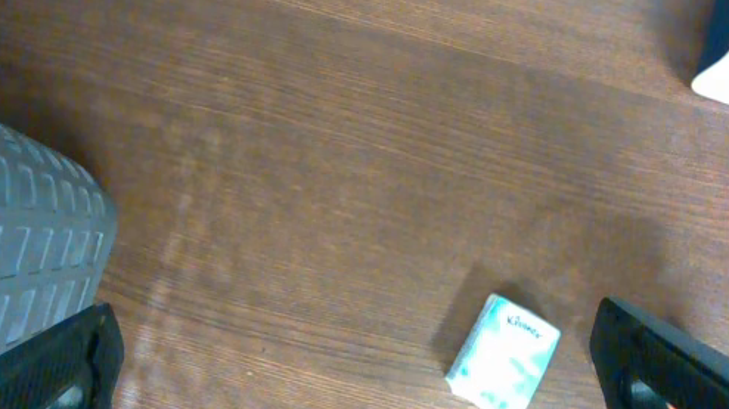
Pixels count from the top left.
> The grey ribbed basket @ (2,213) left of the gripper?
yes
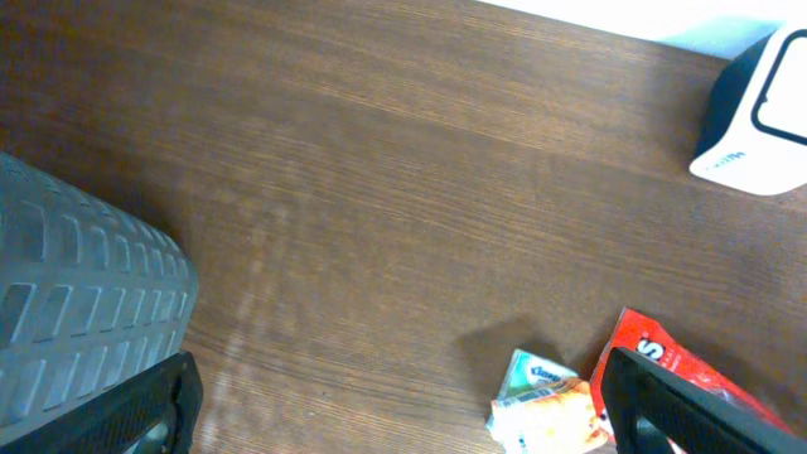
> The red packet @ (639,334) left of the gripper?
no
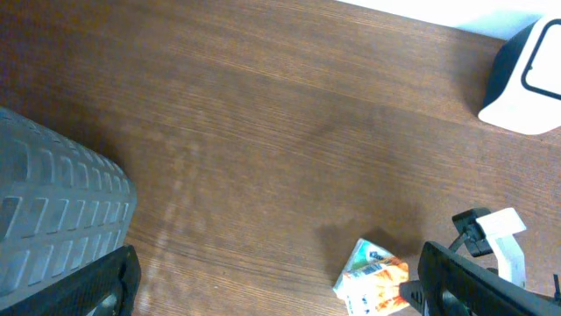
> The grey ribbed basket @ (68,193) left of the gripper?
yes
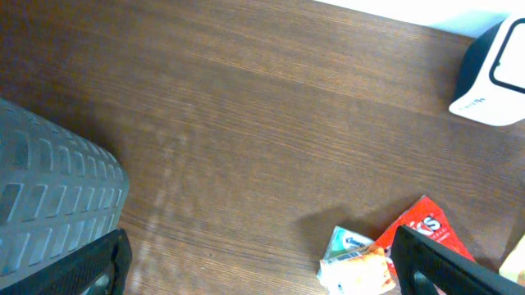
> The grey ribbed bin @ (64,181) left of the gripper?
yes
